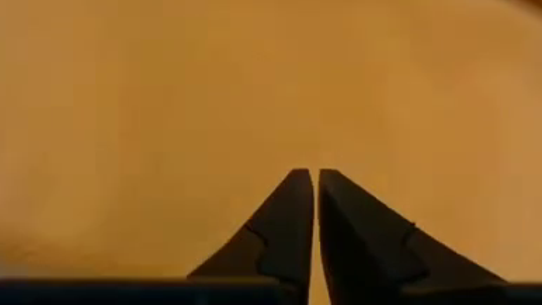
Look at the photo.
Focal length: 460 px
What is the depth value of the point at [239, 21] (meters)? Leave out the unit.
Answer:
0.157
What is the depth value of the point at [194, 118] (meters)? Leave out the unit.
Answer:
0.145
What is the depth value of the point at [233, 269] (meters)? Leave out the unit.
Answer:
0.062
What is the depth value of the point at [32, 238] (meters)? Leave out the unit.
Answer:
0.125
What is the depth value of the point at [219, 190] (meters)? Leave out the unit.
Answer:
0.141
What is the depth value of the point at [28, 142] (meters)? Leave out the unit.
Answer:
0.129
